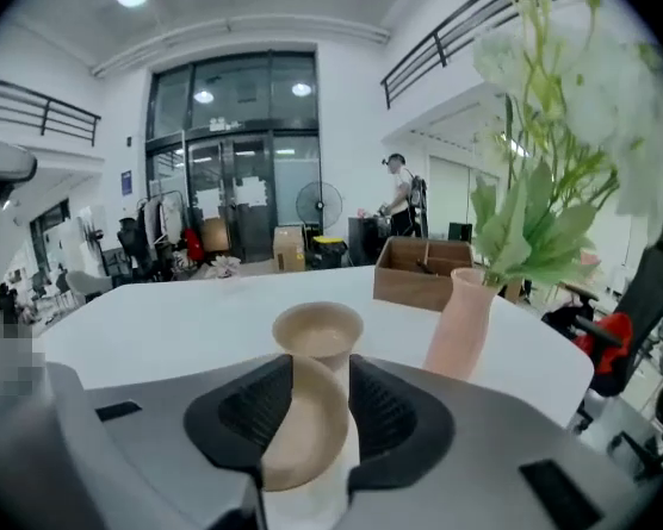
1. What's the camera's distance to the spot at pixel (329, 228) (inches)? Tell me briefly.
I'd estimate 139.9 inches.
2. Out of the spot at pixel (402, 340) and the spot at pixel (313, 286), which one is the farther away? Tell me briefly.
I'd go with the spot at pixel (313, 286).
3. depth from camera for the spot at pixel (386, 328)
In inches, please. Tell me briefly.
I'd estimate 12.1 inches.
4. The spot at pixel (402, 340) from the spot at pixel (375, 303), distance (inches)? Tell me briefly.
Close to 4.6 inches.
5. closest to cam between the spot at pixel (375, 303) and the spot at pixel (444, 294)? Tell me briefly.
The spot at pixel (444, 294) is closest.
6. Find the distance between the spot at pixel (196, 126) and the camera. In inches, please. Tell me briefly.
The spot at pixel (196, 126) sits about 100.2 inches away.
